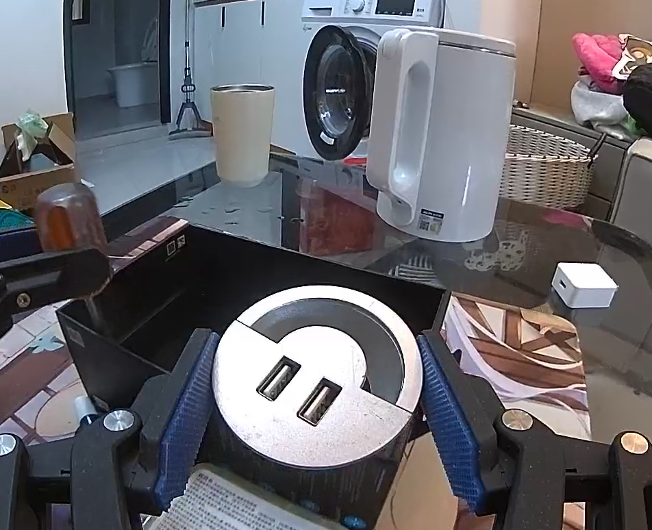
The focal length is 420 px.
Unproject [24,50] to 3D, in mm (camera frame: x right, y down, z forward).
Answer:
(-1214, -839, 1200)

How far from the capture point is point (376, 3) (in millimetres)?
1177

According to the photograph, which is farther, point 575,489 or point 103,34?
point 103,34

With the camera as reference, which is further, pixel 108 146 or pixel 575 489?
pixel 108 146

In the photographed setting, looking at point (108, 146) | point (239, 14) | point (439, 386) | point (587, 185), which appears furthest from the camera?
point (108, 146)

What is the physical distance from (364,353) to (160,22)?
2.73 meters

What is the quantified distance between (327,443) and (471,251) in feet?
1.20

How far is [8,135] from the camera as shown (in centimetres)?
127.5

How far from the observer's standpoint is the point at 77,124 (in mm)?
2611

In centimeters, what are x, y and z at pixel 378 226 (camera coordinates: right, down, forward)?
(5.8, -4.2, 46.3)

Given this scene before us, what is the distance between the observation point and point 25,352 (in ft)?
0.80

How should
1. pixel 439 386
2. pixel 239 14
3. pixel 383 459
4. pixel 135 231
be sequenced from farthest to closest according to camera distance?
pixel 239 14, pixel 135 231, pixel 383 459, pixel 439 386

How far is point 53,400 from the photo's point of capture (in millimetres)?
214

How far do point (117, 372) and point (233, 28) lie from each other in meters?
2.23

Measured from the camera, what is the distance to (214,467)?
0.17 m

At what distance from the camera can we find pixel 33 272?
0.12m

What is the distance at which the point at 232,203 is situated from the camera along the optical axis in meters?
0.49

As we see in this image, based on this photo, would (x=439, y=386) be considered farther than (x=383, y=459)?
No

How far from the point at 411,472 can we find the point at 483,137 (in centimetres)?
32.8

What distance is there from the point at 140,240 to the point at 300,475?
0.32 metres

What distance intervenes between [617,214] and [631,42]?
0.79 meters

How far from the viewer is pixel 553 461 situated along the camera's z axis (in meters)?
0.07

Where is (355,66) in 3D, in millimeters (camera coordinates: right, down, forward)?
(96, -632, 1241)
